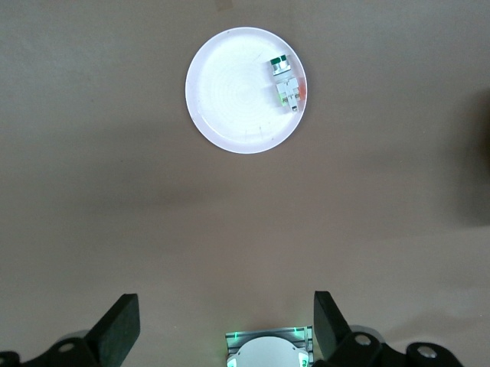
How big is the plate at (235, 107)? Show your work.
True size ≈ 18.6 cm
Edges: (246, 27), (246, 153)
Size in pixels = 153 − 27 = 126 px
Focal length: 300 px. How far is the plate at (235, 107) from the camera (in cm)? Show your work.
Depth = focal length × true size / size in pixels = 300 × 18.6 / 126 = 44.3 cm
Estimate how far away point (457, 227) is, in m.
0.558
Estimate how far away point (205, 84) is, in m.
0.457
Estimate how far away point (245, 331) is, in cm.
65.5
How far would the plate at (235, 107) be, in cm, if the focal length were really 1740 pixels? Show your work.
Depth = focal length × true size / size in pixels = 1740 × 18.6 / 126 = 256.9 cm
